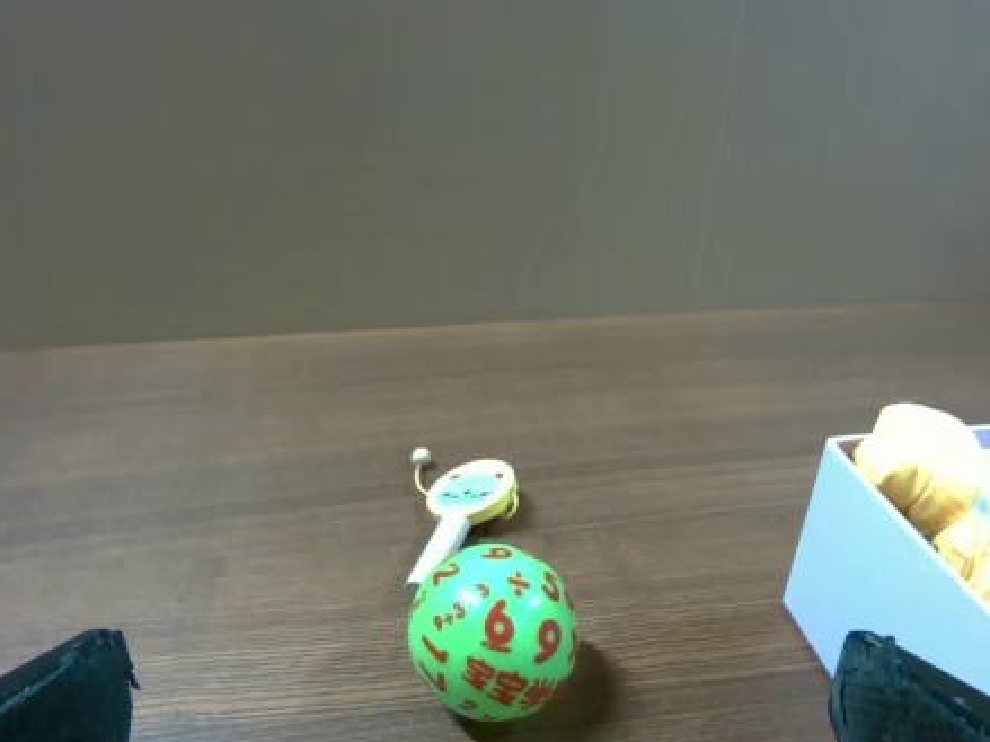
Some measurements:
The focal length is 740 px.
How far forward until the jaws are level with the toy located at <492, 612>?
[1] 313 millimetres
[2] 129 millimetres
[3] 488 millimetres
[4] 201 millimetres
2
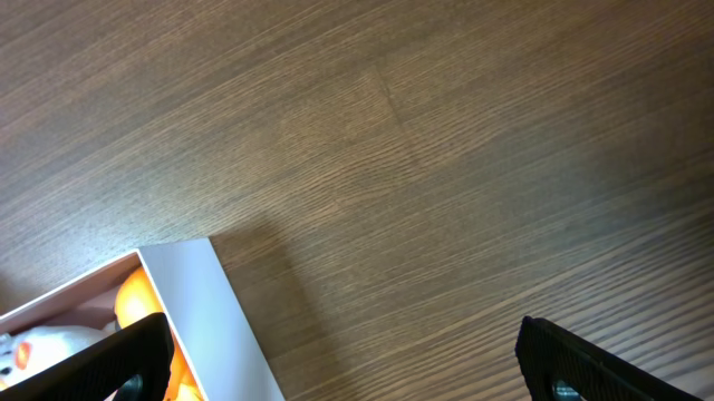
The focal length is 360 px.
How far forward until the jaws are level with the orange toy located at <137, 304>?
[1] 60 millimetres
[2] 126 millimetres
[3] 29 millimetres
2
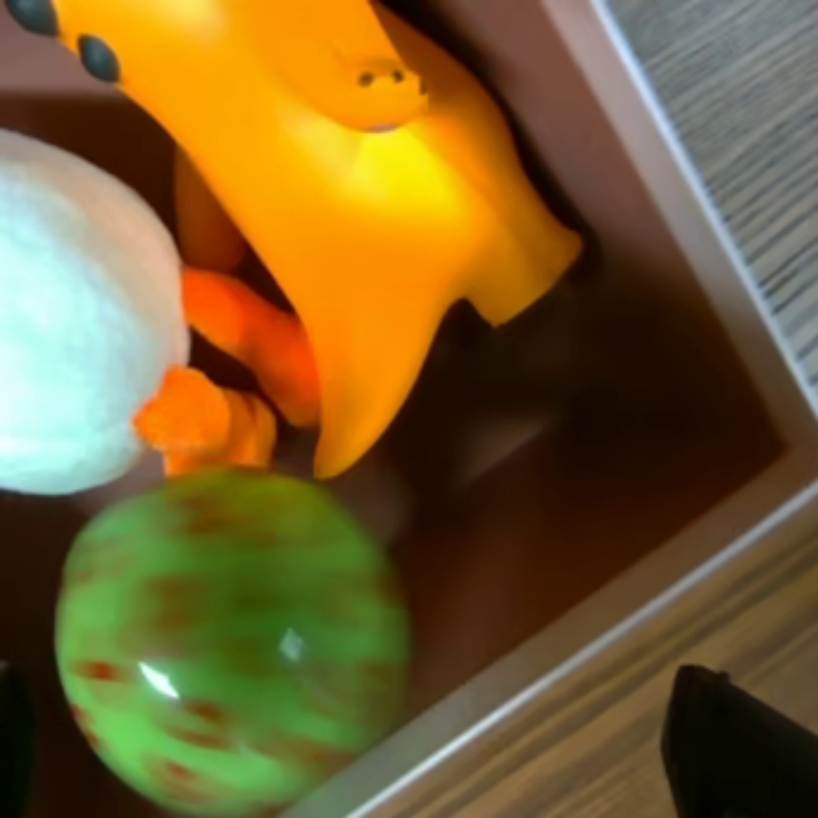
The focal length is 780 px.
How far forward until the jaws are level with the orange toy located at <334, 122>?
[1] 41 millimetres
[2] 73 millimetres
2
